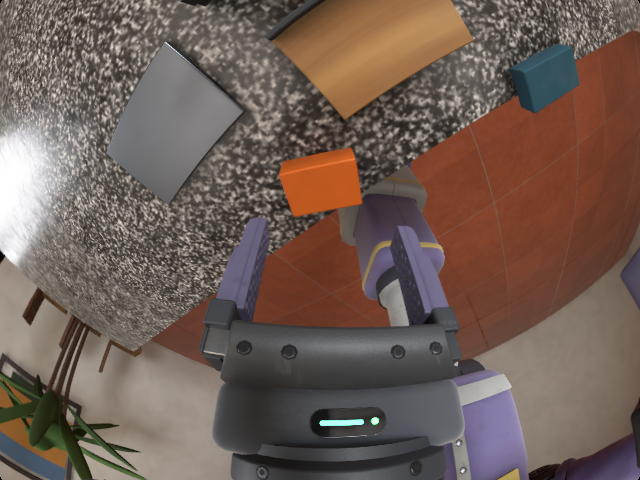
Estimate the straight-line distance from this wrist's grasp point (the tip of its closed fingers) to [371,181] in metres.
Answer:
0.139

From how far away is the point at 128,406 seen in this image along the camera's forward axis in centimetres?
209.0

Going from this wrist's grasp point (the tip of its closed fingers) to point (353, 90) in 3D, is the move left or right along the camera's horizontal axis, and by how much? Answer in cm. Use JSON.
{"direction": "right", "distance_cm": 2.1}

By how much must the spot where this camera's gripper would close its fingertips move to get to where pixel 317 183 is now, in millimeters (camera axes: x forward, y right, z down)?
(84, -9, -48)

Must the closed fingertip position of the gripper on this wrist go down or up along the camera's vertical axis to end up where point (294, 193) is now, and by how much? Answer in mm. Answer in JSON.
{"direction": "up", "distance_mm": 40}

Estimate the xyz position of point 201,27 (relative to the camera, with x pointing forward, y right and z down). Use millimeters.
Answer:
(131, -102, -184)

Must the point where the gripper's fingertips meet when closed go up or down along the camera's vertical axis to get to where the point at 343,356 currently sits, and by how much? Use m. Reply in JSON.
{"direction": "down", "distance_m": 0.036}

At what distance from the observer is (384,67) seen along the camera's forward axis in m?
0.157

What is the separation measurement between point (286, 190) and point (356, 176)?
0.215 feet

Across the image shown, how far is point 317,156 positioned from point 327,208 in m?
0.051

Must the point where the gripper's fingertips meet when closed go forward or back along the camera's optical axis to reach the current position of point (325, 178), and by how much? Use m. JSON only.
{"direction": "forward", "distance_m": 0.080}

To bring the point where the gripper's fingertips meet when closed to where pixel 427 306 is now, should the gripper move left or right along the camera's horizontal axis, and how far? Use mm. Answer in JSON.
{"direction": "right", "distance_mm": 36}

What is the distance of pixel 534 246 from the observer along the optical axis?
171.8cm

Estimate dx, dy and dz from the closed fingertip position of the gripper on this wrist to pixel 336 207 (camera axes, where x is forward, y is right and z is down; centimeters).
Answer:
(10.2, 0.9, -2.8)

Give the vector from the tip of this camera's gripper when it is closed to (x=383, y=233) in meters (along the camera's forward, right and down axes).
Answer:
(0.302, 0.111, -0.008)

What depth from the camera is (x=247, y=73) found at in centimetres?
16.8

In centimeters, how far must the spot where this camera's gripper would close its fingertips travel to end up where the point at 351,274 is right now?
176.0

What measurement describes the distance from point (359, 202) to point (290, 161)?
78mm

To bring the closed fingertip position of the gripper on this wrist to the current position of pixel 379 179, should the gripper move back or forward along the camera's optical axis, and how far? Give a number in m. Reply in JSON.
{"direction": "forward", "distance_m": 0.114}

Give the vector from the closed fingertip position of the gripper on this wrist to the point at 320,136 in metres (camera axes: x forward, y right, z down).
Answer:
(0.082, -0.006, -0.094)
